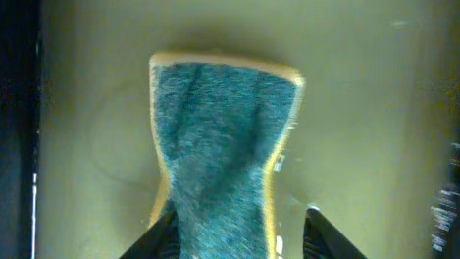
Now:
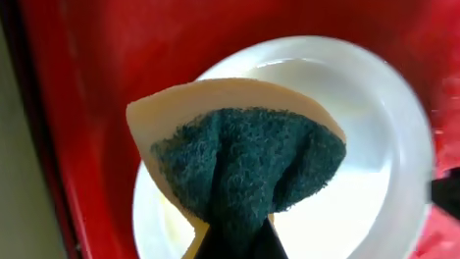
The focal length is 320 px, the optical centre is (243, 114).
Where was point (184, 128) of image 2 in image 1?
moved
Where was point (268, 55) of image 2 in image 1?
out of view
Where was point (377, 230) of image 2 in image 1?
out of view
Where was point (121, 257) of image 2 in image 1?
out of view
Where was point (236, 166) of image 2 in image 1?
moved
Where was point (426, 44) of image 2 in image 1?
out of view
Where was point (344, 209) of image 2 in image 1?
out of view
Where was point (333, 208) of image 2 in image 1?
out of view
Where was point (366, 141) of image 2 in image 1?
out of view
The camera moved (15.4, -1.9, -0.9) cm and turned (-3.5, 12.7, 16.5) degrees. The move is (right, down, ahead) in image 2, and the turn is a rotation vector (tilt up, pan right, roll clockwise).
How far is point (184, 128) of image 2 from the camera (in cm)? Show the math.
In image 1: it moved, so can't triangulate
Estimated depth ≈ 9.1 cm
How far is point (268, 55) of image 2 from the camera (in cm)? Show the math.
In image 1: out of view, so can't triangulate
Estimated depth ≈ 17.7 cm
